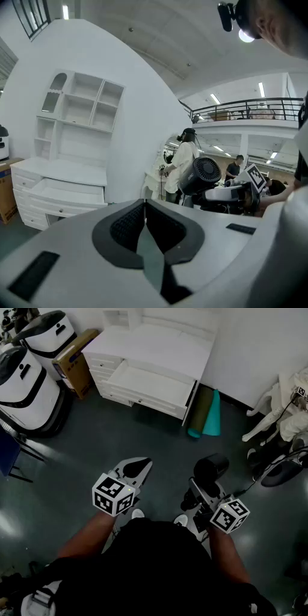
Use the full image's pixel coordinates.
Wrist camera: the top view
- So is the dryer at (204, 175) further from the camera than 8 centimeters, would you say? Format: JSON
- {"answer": true}
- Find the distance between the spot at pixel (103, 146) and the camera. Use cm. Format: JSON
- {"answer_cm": 119.0}
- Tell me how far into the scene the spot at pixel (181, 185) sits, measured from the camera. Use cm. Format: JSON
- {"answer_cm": 25.1}
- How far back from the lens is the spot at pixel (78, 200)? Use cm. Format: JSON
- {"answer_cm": 53.5}
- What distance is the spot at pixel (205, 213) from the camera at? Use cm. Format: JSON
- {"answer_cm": 6.7}
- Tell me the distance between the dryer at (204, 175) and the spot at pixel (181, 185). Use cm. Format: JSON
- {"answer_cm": 8.5}
